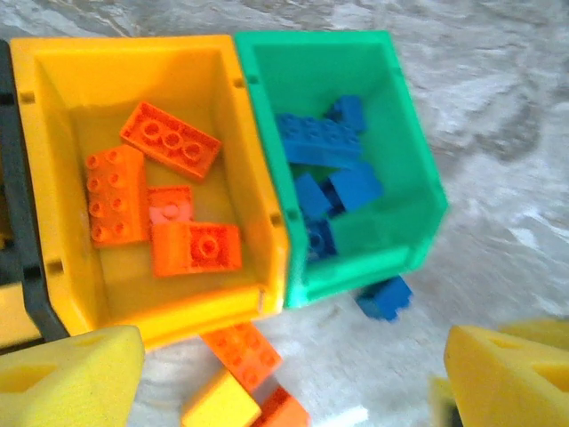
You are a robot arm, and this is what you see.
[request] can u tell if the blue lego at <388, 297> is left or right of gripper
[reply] right
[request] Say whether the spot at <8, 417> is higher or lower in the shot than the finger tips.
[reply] lower
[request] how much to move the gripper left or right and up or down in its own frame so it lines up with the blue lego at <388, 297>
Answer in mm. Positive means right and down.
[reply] [73, 101]
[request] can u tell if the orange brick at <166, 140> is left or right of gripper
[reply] left
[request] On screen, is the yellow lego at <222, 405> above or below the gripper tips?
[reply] below
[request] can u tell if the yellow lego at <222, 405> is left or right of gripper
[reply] left
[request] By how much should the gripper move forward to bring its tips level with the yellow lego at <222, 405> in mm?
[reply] 75
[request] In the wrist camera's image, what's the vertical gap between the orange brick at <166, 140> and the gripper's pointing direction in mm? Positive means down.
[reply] -12
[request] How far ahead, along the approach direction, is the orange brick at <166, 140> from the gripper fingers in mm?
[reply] 178
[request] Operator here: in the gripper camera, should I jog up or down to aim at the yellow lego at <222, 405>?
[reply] down
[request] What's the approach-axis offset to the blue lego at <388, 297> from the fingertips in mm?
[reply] 145
